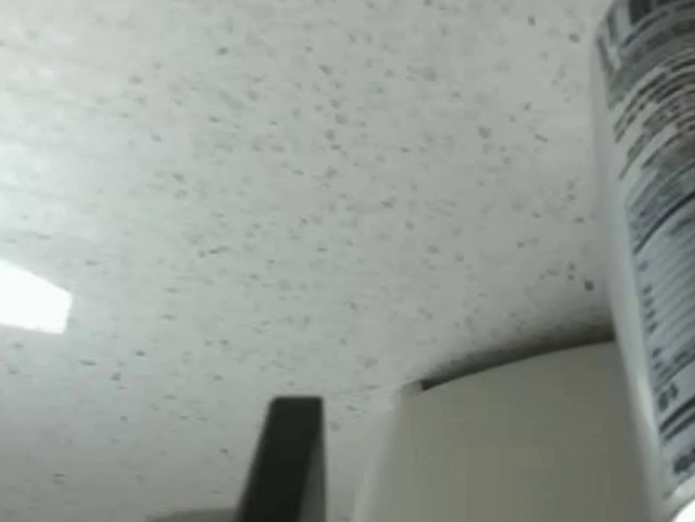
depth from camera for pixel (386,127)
32.1 cm
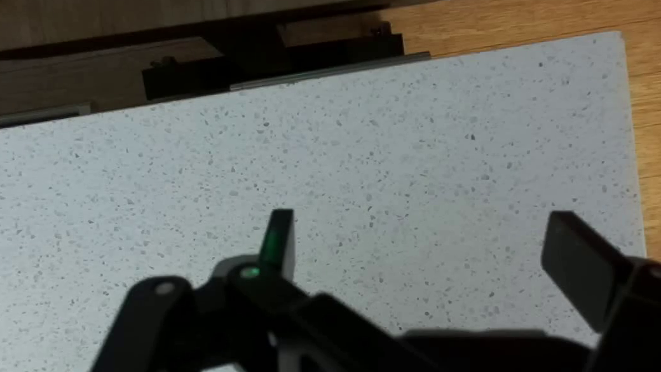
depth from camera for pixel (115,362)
8.7 cm
